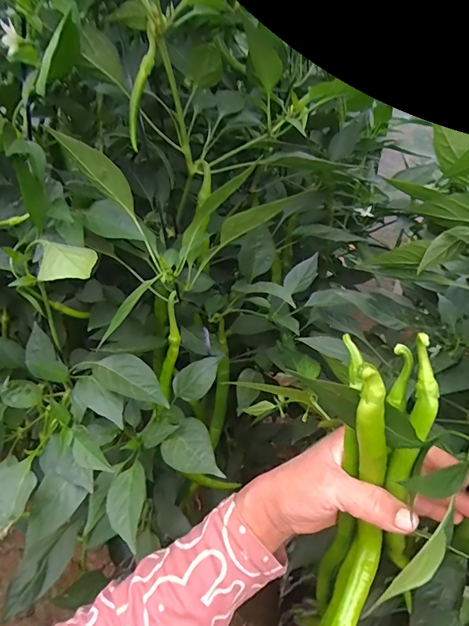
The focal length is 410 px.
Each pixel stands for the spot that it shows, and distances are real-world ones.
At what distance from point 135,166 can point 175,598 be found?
37.4 cm

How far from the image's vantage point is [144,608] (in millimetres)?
295

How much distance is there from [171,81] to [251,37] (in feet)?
0.219

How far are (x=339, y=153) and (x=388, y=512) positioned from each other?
413mm

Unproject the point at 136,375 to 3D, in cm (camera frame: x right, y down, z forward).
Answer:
(-7.9, 5.1, 32.9)

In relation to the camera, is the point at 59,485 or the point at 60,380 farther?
the point at 60,380

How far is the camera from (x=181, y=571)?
0.982ft

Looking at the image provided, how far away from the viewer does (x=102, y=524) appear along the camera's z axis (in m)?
0.404

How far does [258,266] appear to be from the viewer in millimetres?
392

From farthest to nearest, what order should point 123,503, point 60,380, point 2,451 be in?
1. point 60,380
2. point 2,451
3. point 123,503

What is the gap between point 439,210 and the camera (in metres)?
0.320

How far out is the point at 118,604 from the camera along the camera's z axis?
0.302 metres

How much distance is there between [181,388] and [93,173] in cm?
19.2

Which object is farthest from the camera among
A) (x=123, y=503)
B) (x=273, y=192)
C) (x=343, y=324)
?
(x=273, y=192)

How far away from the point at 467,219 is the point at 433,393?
0.156m

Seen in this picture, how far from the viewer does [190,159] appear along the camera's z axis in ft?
1.142

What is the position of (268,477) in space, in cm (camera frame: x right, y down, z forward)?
(2.5, 12.2, 30.1)

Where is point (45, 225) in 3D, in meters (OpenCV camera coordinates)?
(-0.148, -0.069, 0.319)

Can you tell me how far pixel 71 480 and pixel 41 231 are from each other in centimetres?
19.2

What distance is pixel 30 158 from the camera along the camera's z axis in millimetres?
286

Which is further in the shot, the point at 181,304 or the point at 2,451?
the point at 181,304

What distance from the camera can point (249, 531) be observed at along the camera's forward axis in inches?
11.69

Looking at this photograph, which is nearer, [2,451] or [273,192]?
[2,451]
